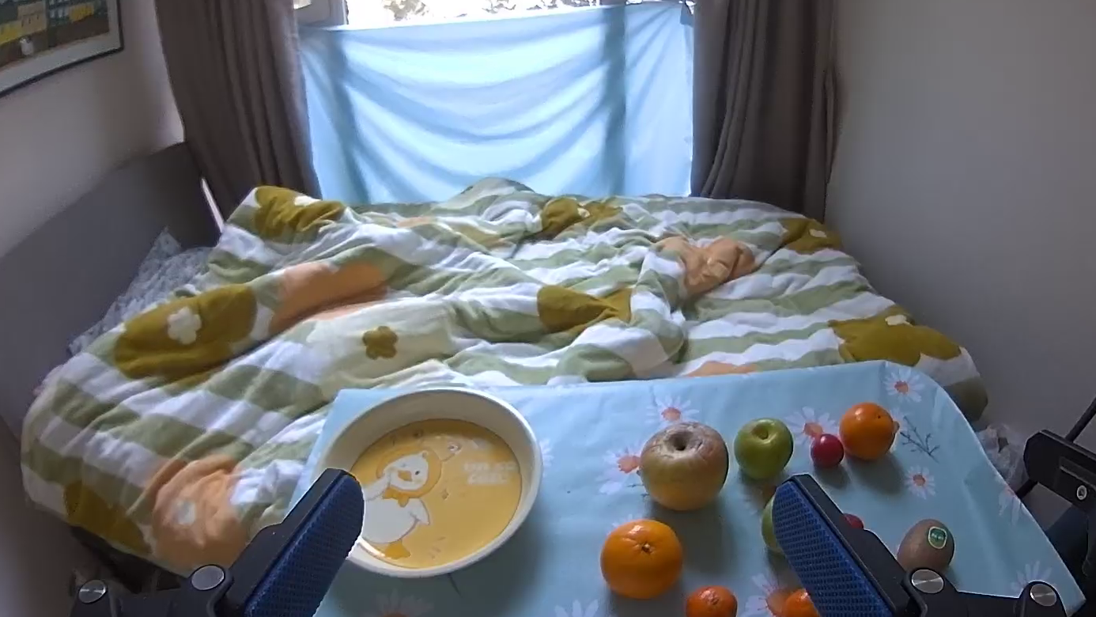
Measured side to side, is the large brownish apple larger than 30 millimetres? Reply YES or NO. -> YES
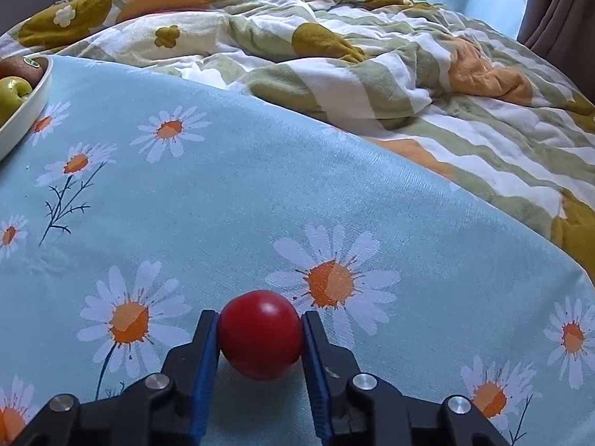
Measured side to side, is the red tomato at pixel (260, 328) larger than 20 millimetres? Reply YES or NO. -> YES
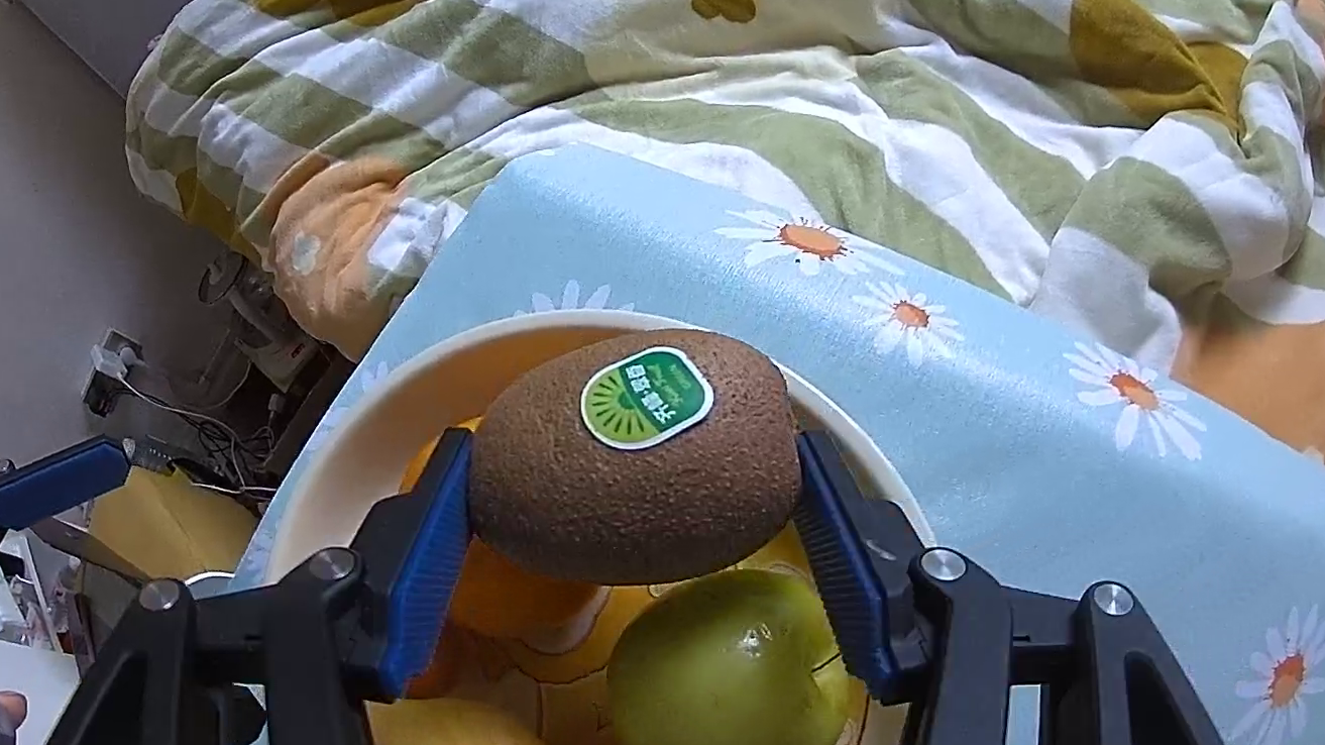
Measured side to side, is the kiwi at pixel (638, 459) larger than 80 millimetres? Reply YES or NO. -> NO
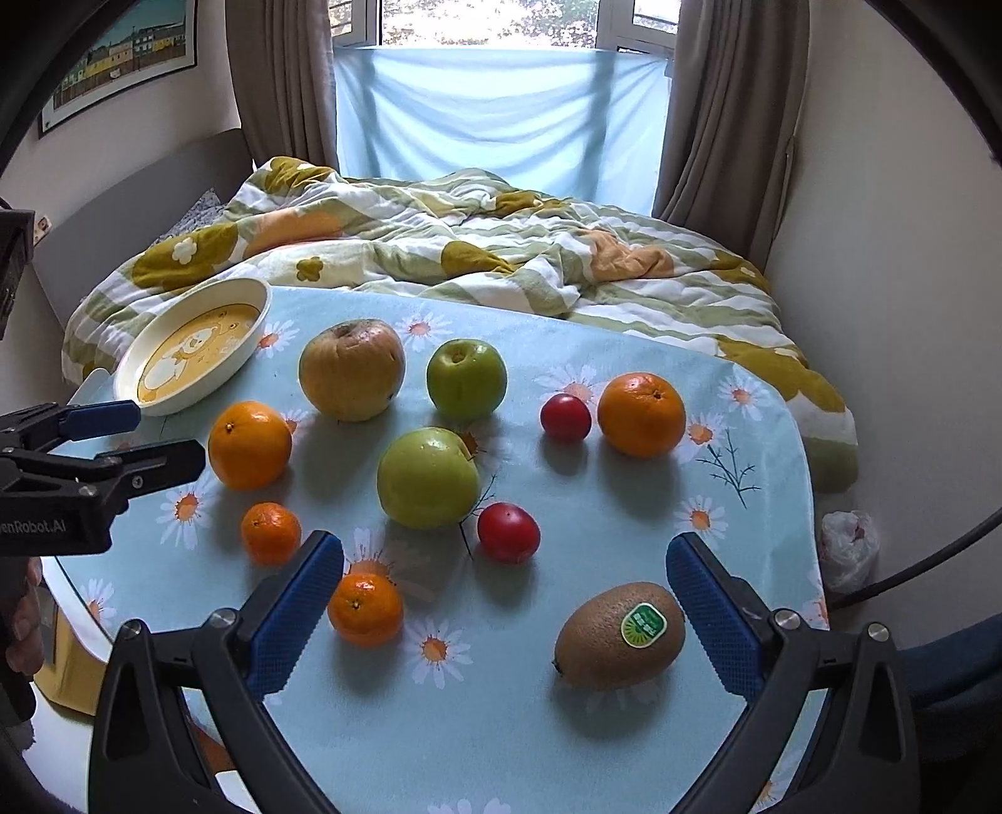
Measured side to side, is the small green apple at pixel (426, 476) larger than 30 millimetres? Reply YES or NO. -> YES
